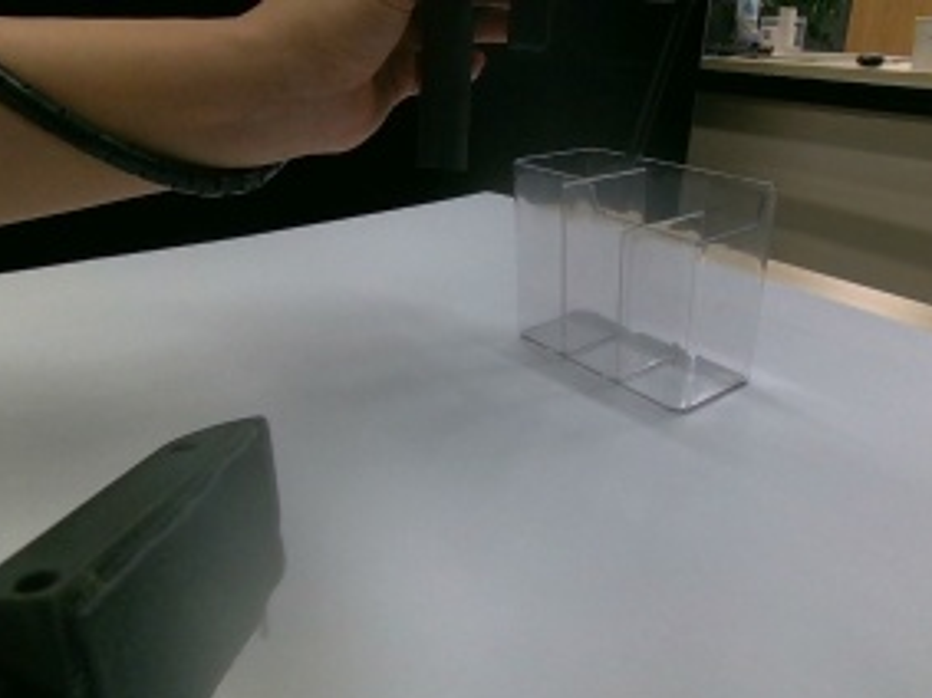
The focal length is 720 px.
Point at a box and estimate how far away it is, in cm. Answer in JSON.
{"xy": [643, 274], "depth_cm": 32.6}
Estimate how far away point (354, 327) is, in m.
0.435
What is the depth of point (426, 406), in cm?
34.8
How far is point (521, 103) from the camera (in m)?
1.067
